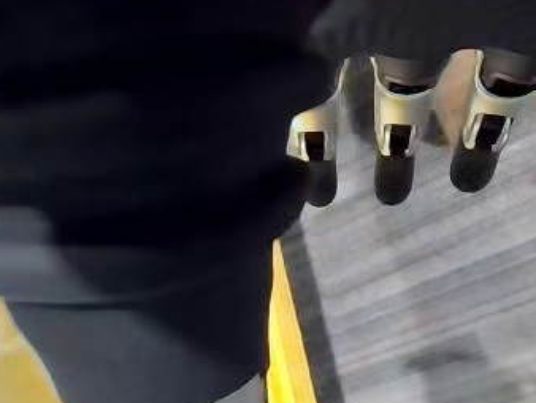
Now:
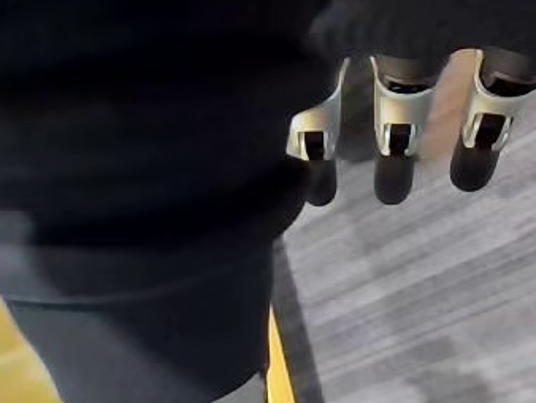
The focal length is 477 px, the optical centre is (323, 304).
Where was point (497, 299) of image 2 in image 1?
[528, 294]
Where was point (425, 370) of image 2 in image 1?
[451, 366]
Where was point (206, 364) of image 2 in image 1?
on the gripper
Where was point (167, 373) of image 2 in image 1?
on the gripper
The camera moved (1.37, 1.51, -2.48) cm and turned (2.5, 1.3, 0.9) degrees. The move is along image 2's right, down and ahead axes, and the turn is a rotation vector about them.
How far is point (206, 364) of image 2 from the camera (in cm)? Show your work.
In image 1: it moves with the camera, so can't triangulate
Depth ≈ 6.5 cm
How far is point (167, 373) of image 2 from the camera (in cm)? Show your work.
In image 1: it moves with the camera, so can't triangulate
Depth ≈ 6.3 cm
